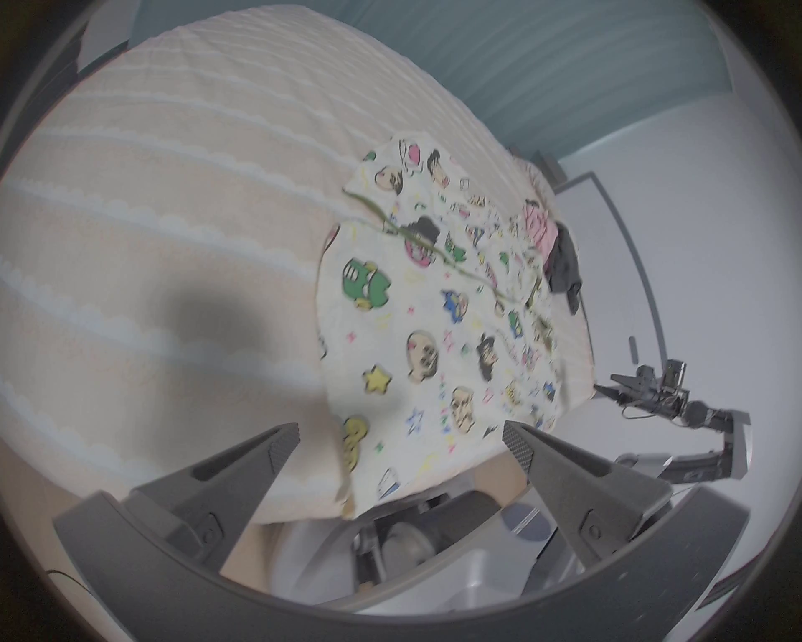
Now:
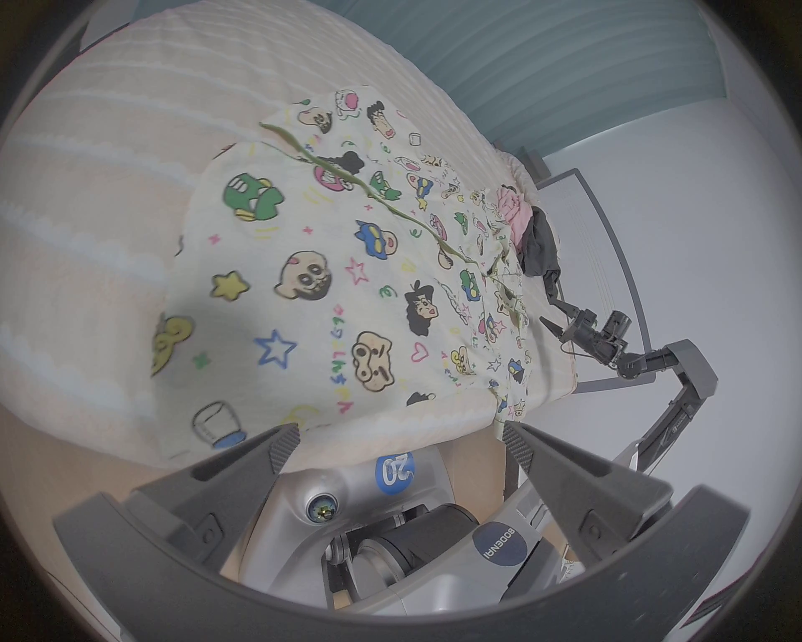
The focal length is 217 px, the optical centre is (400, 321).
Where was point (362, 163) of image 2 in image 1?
[437, 230]
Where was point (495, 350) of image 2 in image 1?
[534, 377]
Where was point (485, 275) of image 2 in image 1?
[524, 308]
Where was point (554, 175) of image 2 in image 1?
[570, 179]
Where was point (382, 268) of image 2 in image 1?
[461, 329]
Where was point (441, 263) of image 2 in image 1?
[497, 312]
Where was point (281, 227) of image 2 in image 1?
[393, 312]
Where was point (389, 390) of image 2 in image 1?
[472, 429]
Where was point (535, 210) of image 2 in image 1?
[559, 227]
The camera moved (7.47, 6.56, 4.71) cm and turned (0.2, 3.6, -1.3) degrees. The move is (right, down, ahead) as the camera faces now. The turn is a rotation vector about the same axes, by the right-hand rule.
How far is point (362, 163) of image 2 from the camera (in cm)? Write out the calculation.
Same point in image 1: (437, 230)
Lens distortion: too large to triangulate
Estimated depth ≈ 21.7 cm
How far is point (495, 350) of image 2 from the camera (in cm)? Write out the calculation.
Same point in image 1: (534, 377)
Lens distortion: too large to triangulate
Estimated depth ≈ 33.6 cm
